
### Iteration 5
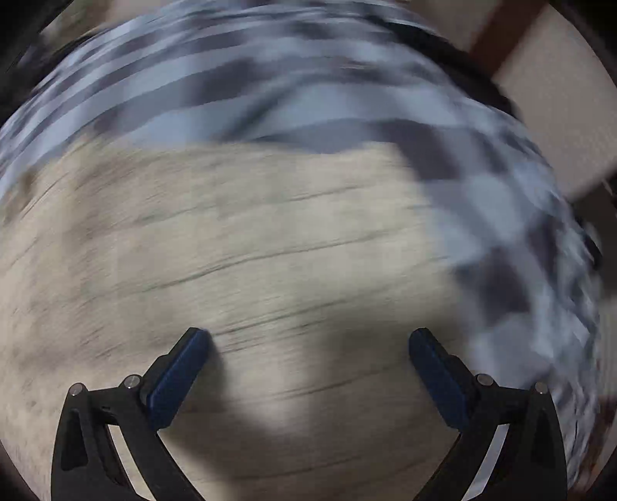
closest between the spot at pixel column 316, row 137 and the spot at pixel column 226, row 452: The spot at pixel column 226, row 452

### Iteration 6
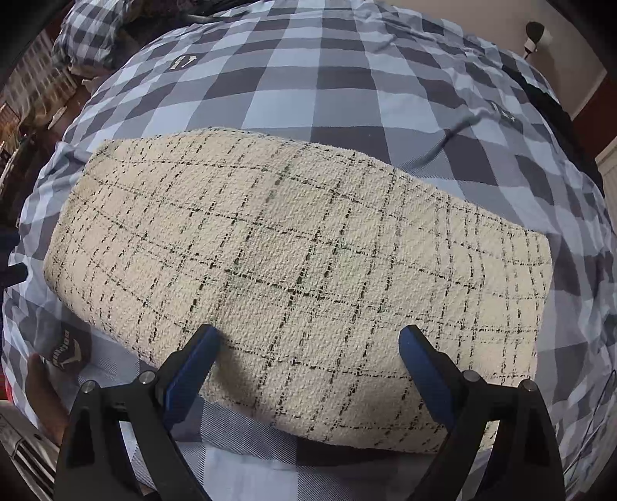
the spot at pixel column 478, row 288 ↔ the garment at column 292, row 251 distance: 12 cm
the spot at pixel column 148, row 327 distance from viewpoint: 11 cm
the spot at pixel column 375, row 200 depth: 14 cm
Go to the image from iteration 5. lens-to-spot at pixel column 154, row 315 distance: 11 cm
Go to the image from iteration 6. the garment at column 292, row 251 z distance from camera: 13 cm
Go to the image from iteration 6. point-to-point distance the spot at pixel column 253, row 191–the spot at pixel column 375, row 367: 12 cm
